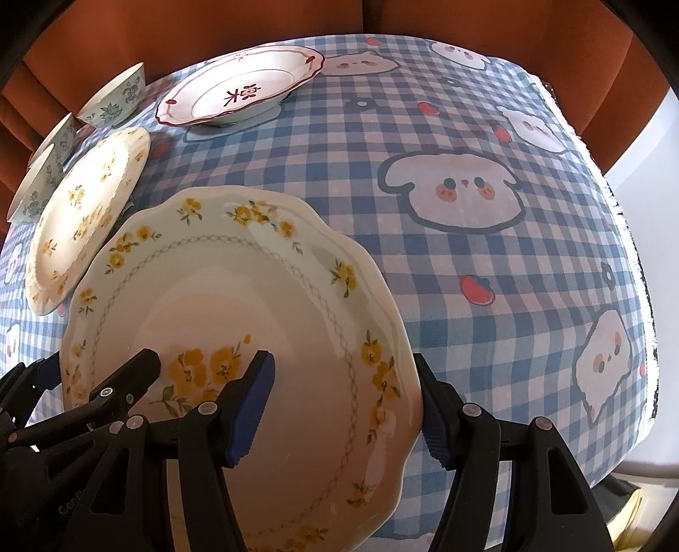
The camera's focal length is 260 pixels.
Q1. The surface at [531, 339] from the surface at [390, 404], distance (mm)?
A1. Approx. 100 mm.

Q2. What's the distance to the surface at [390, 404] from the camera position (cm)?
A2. Approx. 9.3 cm.

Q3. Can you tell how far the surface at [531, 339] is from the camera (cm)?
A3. Approx. 12.2 cm.

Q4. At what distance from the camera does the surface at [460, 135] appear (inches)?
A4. Approx. 7.2 in.

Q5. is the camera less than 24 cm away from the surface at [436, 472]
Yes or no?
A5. Yes.

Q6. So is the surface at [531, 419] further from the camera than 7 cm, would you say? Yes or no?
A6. Yes.

